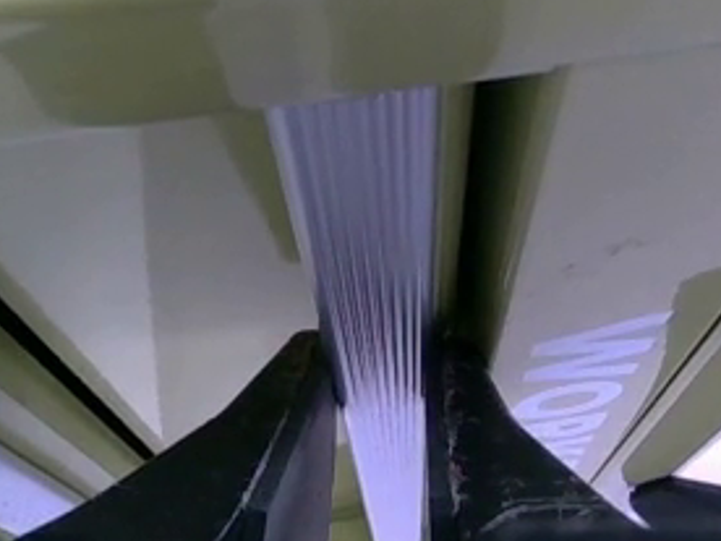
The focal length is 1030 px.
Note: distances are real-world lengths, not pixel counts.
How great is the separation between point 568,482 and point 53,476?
11.3 cm

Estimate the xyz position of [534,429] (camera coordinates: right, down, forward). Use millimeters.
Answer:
(29, 27, 172)

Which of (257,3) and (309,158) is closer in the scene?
(257,3)

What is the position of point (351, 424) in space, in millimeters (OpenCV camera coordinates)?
(-1, 23, 155)

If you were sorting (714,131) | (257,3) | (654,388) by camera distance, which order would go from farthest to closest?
(654,388)
(714,131)
(257,3)

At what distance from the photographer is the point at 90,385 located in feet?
0.490

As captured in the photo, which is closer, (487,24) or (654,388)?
(487,24)

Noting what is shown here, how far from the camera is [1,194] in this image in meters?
0.094

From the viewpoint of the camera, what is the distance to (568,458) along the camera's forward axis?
197 mm

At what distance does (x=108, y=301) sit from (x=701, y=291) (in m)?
0.070

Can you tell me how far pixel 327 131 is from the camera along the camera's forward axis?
0.273 feet

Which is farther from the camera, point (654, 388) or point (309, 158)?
point (654, 388)

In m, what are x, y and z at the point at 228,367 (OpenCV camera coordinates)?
(-0.019, 0.014, 0.149)

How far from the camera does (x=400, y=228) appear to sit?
0.331 ft

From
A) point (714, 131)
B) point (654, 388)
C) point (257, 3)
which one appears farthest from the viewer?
point (654, 388)

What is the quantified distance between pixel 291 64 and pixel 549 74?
0.020m

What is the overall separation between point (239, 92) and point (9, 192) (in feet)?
0.112

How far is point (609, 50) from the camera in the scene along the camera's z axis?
0.069m

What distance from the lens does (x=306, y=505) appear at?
0.108 meters

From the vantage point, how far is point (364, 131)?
8.4cm

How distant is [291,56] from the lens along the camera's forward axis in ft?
0.215

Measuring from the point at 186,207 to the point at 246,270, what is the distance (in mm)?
17
